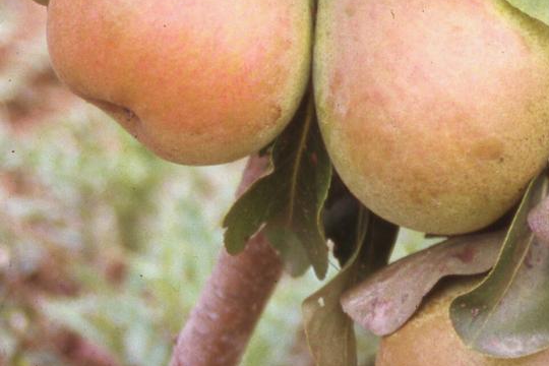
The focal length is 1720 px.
**Question:** What depth would a depth sensor at the camera report for the curled dry leaf seen at (416,280), in cm? Number only.
**Answer:** 47.0

